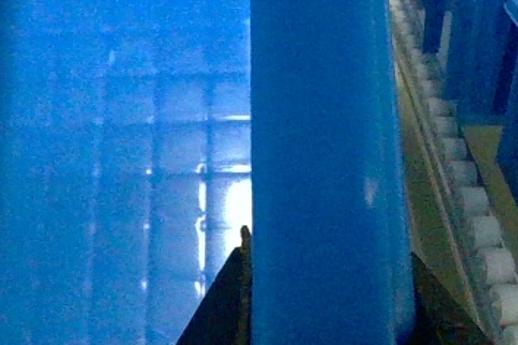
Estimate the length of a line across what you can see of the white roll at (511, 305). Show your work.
Physical size ≈ 2.8 cm
Edge pixels: (509, 284), (513, 324)
Size in the image = √((513 - 509)² + (324 - 284)²) = 40 px
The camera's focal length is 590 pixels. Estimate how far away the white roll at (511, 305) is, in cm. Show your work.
Distance = focal length · physical size / size in the image = 590 · 2.8 / 40 = 41.3 cm
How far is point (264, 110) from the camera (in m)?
0.07
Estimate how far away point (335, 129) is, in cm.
7.0
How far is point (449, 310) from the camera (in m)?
0.08
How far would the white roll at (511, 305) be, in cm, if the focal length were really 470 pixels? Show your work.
Distance = focal length · physical size / size in the image = 470 · 2.8 / 40 = 32.9 cm
